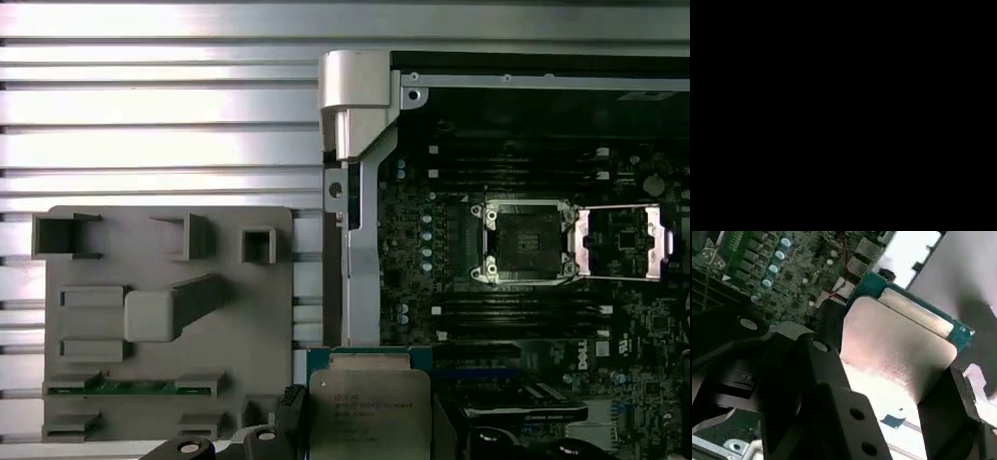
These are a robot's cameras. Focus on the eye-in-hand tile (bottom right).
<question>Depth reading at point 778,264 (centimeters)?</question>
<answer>36.1 cm</answer>
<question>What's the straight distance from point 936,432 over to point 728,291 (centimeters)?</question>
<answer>28.7 cm</answer>
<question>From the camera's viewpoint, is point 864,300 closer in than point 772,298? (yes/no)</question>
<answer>Yes</answer>
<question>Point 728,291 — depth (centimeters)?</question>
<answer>37.6 cm</answer>
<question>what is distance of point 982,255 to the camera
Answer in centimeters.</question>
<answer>35.8 cm</answer>
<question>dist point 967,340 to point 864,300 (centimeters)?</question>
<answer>4.1 cm</answer>
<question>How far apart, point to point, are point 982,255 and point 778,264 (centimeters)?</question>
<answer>18.3 cm</answer>
